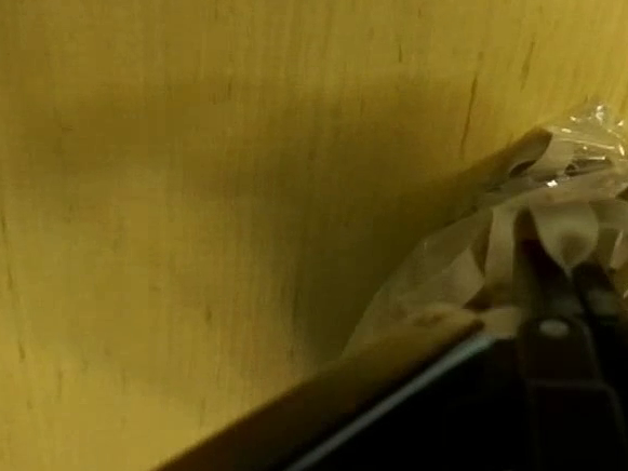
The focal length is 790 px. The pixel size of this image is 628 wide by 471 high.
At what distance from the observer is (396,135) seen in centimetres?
33.9

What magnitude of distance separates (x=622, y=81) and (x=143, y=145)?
206 mm

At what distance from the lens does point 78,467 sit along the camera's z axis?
0.47 m

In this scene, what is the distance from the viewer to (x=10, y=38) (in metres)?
0.34

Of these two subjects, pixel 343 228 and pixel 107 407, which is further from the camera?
pixel 107 407

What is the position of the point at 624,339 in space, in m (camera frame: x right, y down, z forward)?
(0.049, 0.017, 0.121)

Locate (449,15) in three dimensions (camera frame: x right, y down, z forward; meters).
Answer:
(0.054, -0.088, 0.309)

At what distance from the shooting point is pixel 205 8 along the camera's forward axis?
0.32 metres

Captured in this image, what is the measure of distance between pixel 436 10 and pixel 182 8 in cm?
10.1

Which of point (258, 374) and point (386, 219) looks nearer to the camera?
point (386, 219)

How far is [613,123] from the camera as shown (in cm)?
31.8

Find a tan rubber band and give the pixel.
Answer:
[570,228]

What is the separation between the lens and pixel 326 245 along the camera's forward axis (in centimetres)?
37.3

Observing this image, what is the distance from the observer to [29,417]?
0.46 metres

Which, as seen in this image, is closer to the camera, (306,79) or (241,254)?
(306,79)

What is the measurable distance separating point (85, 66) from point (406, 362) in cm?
26.5

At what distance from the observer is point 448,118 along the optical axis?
0.33 m

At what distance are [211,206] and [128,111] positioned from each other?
0.05m
